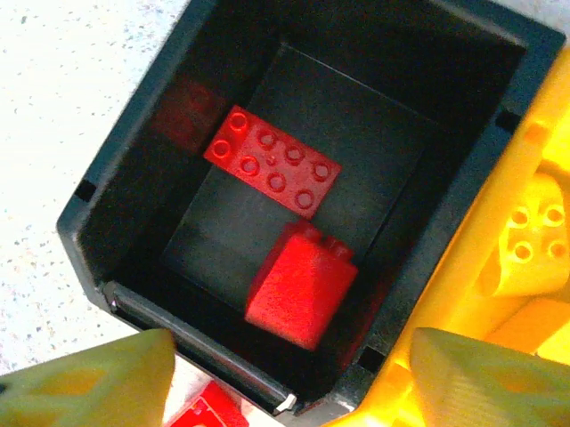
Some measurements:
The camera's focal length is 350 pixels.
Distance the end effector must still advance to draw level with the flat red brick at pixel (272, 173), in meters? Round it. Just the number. 0.09
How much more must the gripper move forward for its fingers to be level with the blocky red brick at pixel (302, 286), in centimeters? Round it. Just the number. 6
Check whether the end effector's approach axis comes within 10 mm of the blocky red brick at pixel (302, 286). No
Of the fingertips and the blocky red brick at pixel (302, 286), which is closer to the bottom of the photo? The fingertips
